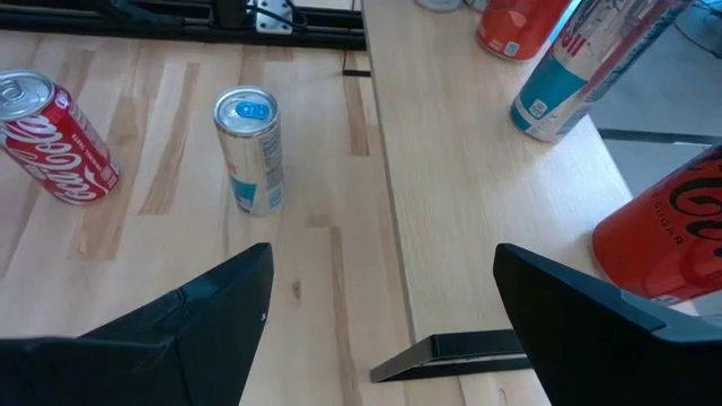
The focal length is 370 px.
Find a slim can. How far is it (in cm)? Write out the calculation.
Position in the image: (246, 116)
Endpoints: (225, 156), (280, 144)
Span in pixels = sqrt((280 - 225)^2 + (156 - 144)^2) = 56 px
Actual span: about 4.7 cm
Distance = focal length * actual span / span in pixels = 370 * 4.7 / 56 = 31.1 cm
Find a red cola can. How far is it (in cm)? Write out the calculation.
Position in the image: (517, 23)
Endpoints: (477, 30), (552, 30)
Span in pixels = 552 - 477 = 75 px
Actual span: about 6.6 cm
Distance = focal length * actual span / span in pixels = 370 * 6.6 / 75 = 32.6 cm
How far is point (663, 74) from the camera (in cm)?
217.1
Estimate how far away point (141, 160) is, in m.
0.409
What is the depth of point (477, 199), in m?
0.266
